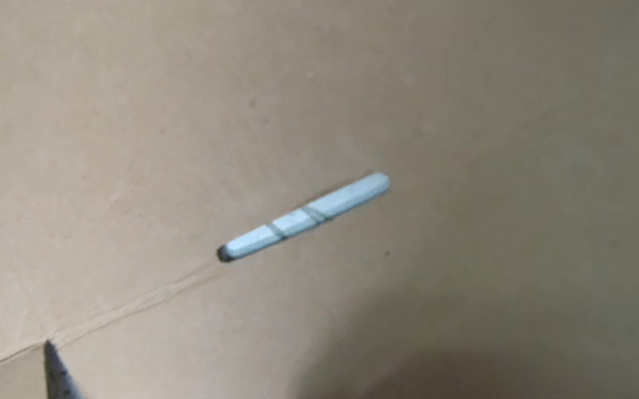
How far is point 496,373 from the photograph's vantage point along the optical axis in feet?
0.293

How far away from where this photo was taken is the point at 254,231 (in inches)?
3.79

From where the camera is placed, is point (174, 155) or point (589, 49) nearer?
point (589, 49)

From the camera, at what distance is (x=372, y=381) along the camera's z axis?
9.6 centimetres

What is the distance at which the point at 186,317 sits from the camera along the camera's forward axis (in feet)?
0.342

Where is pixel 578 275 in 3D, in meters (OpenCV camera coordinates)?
(0.046, 0.013, 0.083)

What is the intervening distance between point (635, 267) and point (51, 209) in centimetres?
12.1

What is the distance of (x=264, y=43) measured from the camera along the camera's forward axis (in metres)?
0.088

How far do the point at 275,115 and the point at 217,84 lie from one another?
0.52 inches

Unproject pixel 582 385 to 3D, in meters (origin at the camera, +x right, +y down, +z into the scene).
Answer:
(0.049, 0.032, 0.086)

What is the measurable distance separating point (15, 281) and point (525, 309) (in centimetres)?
12.0

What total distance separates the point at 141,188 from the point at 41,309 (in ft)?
0.149

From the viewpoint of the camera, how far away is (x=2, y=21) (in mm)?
100

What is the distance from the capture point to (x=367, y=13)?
0.272 ft

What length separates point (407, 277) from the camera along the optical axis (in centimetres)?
9.0

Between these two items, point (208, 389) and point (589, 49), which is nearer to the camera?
point (589, 49)

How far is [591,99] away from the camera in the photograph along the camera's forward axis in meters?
0.077

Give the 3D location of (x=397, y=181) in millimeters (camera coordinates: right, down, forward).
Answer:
(14, -3, 87)

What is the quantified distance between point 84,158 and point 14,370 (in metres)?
0.063

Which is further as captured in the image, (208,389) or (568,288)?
(208,389)
